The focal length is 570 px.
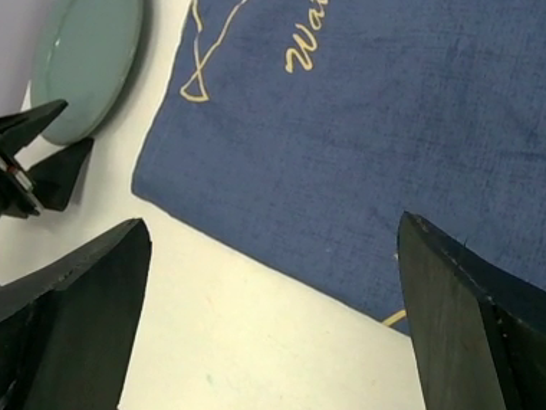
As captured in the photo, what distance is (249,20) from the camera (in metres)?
0.430

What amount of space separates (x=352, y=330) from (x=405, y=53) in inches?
6.62

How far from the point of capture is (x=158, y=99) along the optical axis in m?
0.519

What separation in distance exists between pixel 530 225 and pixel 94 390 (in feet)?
0.763

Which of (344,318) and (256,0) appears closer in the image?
(344,318)

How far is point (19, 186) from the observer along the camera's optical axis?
53.9 cm

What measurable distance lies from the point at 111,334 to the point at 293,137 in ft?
0.936

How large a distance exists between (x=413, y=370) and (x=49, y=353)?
0.851ft

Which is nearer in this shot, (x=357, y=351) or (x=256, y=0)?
(x=357, y=351)

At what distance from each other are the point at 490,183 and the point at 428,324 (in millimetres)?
196

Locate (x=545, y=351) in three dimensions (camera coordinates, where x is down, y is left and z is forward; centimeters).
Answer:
(1.7, -3.1, 6.5)

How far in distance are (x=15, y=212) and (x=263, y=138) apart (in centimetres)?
29.2

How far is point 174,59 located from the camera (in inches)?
19.68

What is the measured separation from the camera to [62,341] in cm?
9.7

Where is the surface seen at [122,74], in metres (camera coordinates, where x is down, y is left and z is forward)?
(-0.126, 0.144, 0.542)

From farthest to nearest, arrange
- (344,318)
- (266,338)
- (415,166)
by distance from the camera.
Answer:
(266,338), (344,318), (415,166)

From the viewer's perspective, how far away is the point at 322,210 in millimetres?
367

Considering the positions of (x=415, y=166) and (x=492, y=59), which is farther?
(x=415, y=166)

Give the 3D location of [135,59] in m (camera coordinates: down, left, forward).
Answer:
(-0.144, 0.136, 0.556)

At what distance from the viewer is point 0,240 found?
71.0 centimetres

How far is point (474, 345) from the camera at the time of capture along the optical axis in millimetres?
89

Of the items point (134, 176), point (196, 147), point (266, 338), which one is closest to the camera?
point (266, 338)

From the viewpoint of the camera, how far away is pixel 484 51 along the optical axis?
0.298m
